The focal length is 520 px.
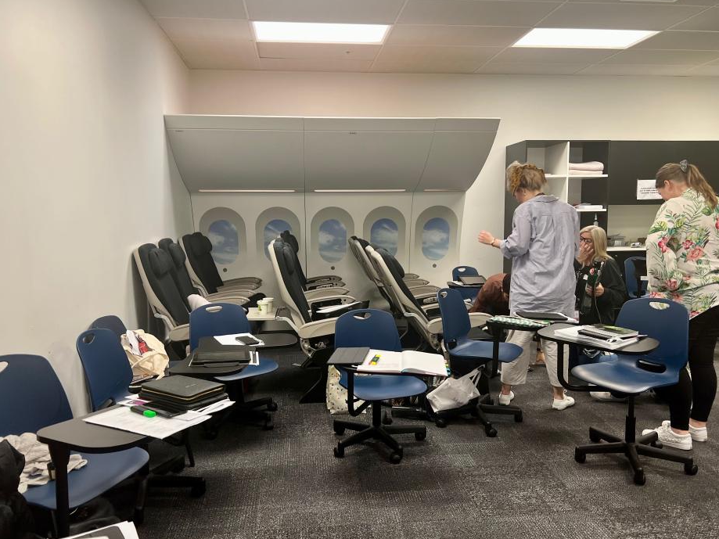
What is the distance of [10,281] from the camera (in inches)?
89.1

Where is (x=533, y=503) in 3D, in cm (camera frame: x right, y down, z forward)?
(85, 115, 252)

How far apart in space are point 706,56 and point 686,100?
3.60 feet

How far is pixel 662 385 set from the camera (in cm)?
271

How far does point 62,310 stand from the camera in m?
2.73

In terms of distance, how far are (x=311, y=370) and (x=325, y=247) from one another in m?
1.80

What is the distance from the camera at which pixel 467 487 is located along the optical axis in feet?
8.77

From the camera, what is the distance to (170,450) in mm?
3150

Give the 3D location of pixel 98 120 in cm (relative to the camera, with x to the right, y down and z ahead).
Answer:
(-164, -93, 325)

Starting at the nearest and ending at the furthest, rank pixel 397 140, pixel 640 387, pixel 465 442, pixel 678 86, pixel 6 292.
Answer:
1. pixel 6 292
2. pixel 640 387
3. pixel 465 442
4. pixel 397 140
5. pixel 678 86

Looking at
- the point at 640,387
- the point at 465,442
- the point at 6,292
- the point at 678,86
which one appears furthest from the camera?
the point at 678,86

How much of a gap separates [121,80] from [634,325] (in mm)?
3766

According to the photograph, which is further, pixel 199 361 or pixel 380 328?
pixel 380 328

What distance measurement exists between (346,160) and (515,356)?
2.85 metres

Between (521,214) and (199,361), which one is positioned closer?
(199,361)

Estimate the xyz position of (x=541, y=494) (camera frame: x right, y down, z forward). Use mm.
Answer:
(923, 1137, 2602)

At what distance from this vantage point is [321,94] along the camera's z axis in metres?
6.48

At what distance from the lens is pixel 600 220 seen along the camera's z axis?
21.1 feet

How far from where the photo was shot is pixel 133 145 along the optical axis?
3926mm

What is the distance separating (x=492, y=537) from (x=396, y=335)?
1.32 metres

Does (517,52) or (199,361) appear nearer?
(199,361)

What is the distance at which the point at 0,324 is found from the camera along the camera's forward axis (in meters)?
2.19

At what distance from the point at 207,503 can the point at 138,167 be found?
265cm
